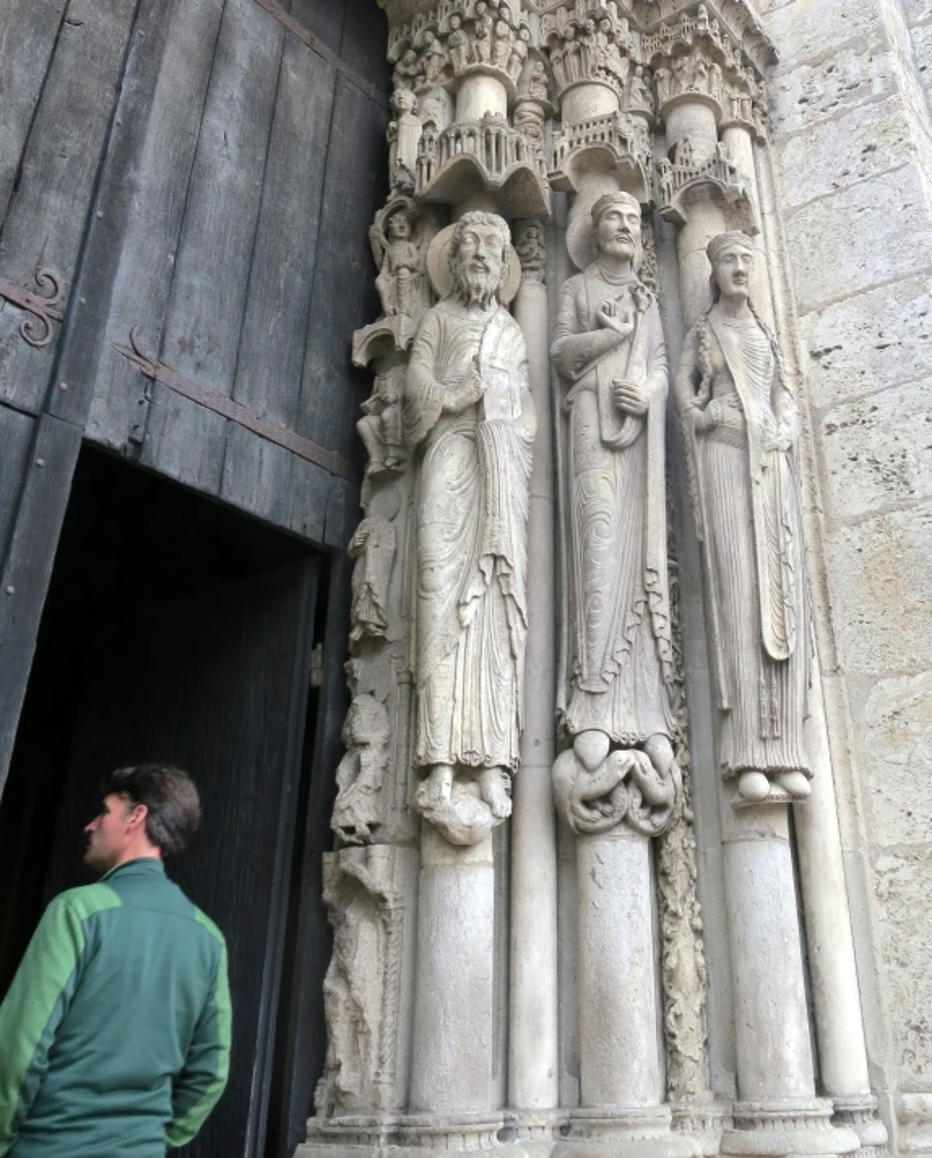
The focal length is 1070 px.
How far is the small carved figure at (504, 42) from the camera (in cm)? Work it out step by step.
Opposite edges: (504, 20), (501, 70)
Physical size ≈ 16.8 cm
Size in pixels = sqrt((504 - 501)^2 + (70 - 20)^2) = 50 px
Depth = focal length * physical size / size in pixels = 1070 * 16.8 / 50 = 359.5 cm
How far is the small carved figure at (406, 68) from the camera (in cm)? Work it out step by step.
Opposite edges: (412, 49), (408, 88)
Physical size ≈ 13.8 cm
Size in pixels = sqrt((412 - 408)^2 + (88 - 49)^2) = 39 px
Depth = focal length * physical size / size in pixels = 1070 * 13.8 / 39 = 378.6 cm
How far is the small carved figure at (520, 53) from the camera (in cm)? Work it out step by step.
Opposite edges: (524, 23), (513, 81)
Physical size ≈ 20.3 cm
Size in pixels = sqrt((524 - 513)^2 + (81 - 23)^2) = 59 px
Depth = focal length * physical size / size in pixels = 1070 * 20.3 / 59 = 368.2 cm
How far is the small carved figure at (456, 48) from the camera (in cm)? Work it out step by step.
Opposite edges: (456, 10), (456, 77)
Physical size ≈ 22.7 cm
Size in pixels = 77 - 10 = 67 px
Depth = focal length * physical size / size in pixels = 1070 * 22.7 / 67 = 362.5 cm
